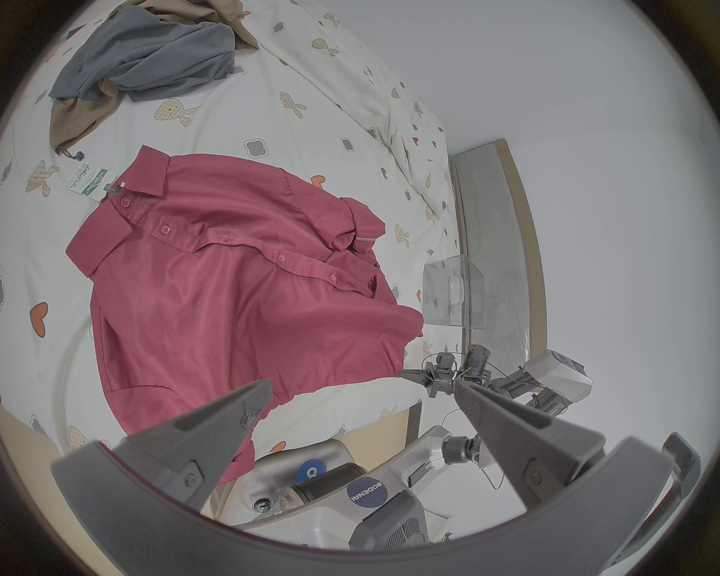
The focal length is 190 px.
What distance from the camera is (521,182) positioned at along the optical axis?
0.817m

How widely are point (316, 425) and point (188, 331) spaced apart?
28.3 centimetres

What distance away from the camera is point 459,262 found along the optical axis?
0.551 m

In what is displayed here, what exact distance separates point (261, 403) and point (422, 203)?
80.3cm

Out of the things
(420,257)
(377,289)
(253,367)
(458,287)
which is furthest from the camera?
(420,257)

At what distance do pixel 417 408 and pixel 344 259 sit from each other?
1.235 m

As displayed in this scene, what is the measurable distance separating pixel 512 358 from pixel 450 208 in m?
0.845

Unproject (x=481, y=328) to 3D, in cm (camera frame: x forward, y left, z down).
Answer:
(69.2, -48.6, 16.0)

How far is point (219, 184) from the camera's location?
20.8 centimetres

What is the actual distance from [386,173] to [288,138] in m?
0.330

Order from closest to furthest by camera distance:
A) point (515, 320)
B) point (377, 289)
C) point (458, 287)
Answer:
point (377, 289) → point (458, 287) → point (515, 320)

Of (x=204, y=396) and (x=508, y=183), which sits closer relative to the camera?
(x=204, y=396)

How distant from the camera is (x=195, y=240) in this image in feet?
0.656

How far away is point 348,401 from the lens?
38.0 centimetres

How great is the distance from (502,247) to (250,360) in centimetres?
115.8

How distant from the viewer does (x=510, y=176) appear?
863 millimetres

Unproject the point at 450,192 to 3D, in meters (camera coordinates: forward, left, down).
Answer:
(1.012, -0.533, -0.567)

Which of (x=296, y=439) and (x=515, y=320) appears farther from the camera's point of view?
(x=515, y=320)

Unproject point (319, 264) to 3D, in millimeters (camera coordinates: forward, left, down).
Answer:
(313, 65, -38)

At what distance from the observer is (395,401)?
49.5 cm

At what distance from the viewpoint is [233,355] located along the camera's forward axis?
0.699 ft

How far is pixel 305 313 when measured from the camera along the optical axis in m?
0.301

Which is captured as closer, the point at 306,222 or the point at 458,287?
the point at 306,222
